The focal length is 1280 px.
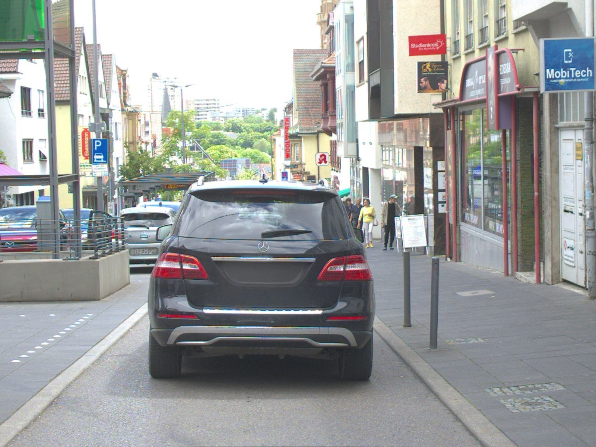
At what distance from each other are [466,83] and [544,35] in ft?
29.7

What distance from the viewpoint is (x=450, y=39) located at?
28.9m

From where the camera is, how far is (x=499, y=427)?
869cm

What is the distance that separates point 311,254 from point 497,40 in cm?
1591

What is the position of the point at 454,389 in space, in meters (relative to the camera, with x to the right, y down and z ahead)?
(1.30, 1.37, 10.64)

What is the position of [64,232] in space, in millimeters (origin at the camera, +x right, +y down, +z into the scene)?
(-4481, 171, 24395)

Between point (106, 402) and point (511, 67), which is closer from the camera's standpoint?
point (106, 402)

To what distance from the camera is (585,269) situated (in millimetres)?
18835

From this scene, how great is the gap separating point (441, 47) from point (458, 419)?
66.8 feet

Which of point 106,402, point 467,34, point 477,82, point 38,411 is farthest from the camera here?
point 467,34

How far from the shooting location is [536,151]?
21.9 m

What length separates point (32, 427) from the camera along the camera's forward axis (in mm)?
8556

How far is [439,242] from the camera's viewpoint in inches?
1350

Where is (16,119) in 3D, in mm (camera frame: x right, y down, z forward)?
(-14077, -5180, 63529)

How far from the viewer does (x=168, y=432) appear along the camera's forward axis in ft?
28.2

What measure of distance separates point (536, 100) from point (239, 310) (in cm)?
1290

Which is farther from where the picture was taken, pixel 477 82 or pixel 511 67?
pixel 477 82

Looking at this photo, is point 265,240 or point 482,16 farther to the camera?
point 482,16

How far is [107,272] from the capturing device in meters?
19.8

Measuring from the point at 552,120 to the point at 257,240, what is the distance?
11000mm

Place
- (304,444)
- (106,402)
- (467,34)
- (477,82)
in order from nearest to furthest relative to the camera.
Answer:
(304,444)
(106,402)
(477,82)
(467,34)

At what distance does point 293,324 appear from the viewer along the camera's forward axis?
10.0 metres

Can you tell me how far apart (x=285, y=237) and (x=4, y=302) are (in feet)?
35.1
